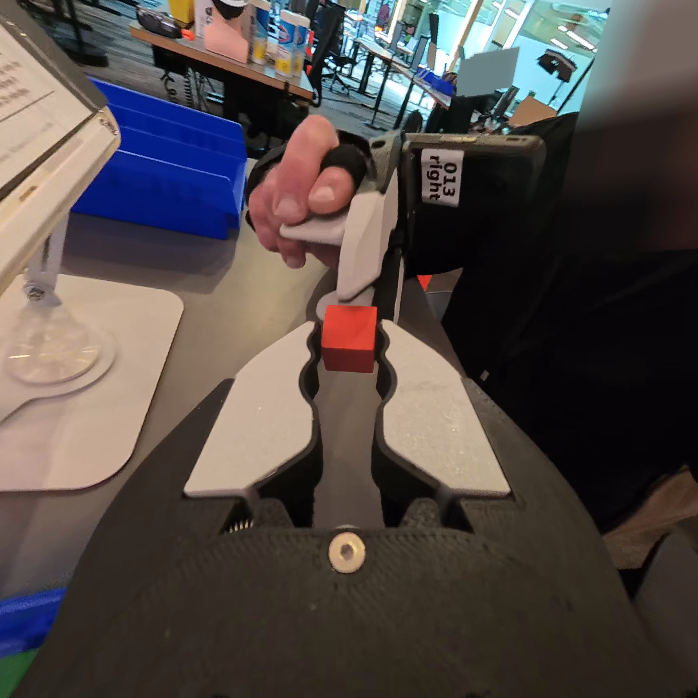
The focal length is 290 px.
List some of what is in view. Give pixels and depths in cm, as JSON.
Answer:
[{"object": "white label", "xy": [442, 177], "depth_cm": 21.3}, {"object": "sheet holder", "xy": [37, 113], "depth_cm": 19.7}, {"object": "divided blue bin", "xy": [170, 170], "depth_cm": 36.6}, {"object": "red cube", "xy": [349, 336], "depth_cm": 13.5}]

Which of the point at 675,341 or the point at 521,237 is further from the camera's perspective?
the point at 521,237

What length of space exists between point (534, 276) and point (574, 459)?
0.223 metres

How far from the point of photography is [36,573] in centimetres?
19.2

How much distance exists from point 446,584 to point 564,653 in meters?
0.016

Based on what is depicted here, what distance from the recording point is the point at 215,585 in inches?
1.78

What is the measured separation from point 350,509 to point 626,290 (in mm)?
331

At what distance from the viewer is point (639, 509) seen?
54.3cm

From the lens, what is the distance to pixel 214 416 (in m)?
0.079

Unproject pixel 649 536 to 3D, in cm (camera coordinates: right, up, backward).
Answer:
(59.7, -37.3, -58.3)

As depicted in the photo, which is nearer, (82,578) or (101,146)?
(82,578)

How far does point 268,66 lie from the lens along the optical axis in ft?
4.877

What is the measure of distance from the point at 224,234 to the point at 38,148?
0.269 metres

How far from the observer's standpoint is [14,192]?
0.164 meters

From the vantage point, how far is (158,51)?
1322mm

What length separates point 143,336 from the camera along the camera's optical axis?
31.7 cm

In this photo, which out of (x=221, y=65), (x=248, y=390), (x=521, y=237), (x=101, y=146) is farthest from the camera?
(x=221, y=65)

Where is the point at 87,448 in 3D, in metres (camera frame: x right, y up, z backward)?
(-0.214, -0.081, -0.240)
